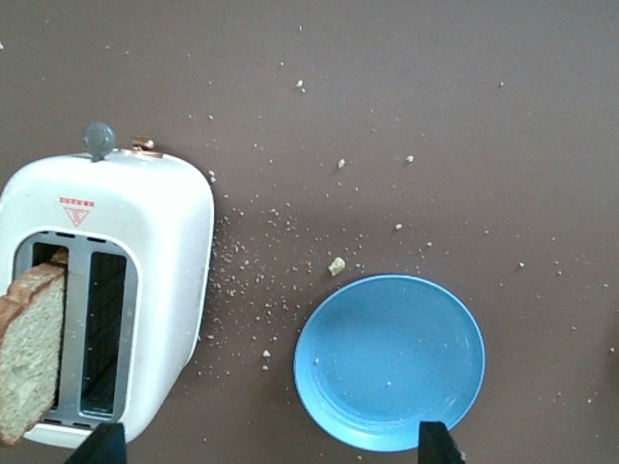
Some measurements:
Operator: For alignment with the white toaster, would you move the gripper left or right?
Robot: left
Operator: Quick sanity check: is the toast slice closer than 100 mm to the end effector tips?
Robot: no
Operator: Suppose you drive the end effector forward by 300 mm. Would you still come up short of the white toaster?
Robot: no
